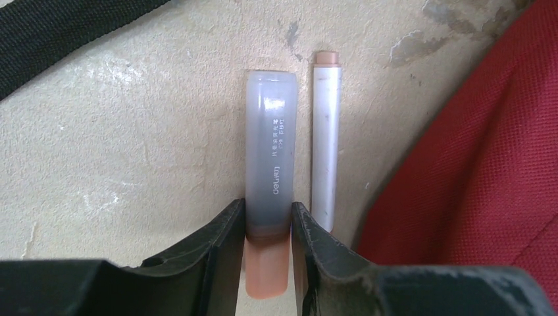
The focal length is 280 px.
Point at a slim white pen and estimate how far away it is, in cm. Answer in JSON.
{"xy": [326, 138], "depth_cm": 14.2}
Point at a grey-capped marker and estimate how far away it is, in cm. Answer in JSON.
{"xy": [270, 151], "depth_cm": 12.9}
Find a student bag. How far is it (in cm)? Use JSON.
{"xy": [474, 164], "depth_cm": 11.8}
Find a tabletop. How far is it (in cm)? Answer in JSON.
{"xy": [118, 145], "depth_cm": 12.9}
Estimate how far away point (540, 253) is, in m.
0.095
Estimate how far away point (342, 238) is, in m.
0.173
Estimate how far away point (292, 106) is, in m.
0.127
